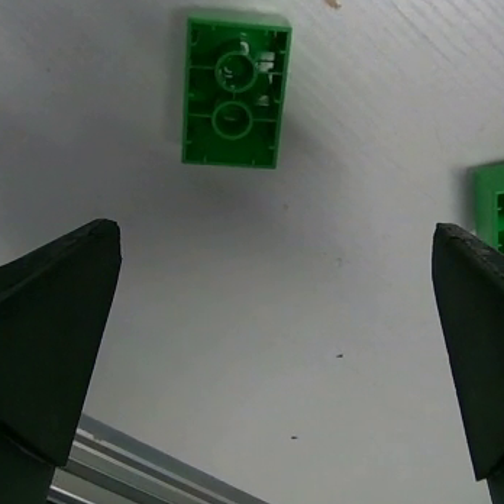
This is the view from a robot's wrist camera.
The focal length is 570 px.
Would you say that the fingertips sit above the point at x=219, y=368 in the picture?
Yes.

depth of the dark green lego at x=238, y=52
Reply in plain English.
About 17.5 cm from the camera.

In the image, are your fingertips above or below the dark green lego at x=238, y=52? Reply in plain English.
The fingertips appear below the dark green lego at x=238, y=52 in the image.

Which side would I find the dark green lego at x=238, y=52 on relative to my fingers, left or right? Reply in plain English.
It's left for the dark green lego at x=238, y=52.

